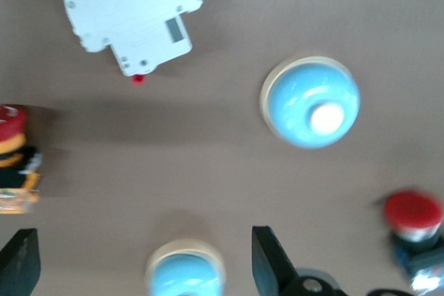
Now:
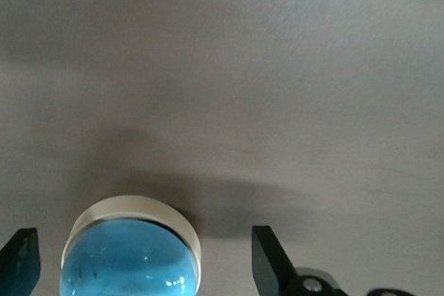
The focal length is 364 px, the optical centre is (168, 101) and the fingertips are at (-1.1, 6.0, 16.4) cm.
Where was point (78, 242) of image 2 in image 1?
[156, 269]
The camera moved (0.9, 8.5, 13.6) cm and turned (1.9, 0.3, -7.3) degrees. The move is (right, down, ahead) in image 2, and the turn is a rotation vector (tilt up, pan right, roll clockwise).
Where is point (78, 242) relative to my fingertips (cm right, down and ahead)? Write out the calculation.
Same point in image 1: (156, 269)
Lens distortion: small
Without the rotation = (156, 269) rotated by (-1.9, -0.3, 7.3) degrees = (132, 281)
Disparity in x = 132 - 78 = 54 px
Pixels from centre = 132 - 168 = -36 px
Depth = (focal length * move right - pixels from centre * move ahead) / disparity = (364 * 0.9 - (-36) * 13.6) / 54 = (327.6 - (-489.6)) / 54 = 817.2 / 54 = 15.1 cm
Right of the camera = (x - centre x) * depth / focal length = (78 - 168) * 15.1 / 364 = -3.7 cm
Down from the camera = (y - centre y) * depth / focal length = (242 - 101) * 15.1 / 364 = 5.8 cm
Offset = (right, down, depth) - fingertips = (-3.7, 5.8, 15.1) - (-1.1, 6.0, 16.4) = (-2.6, -0.2, -1.3) cm
Between the fingers? maybe
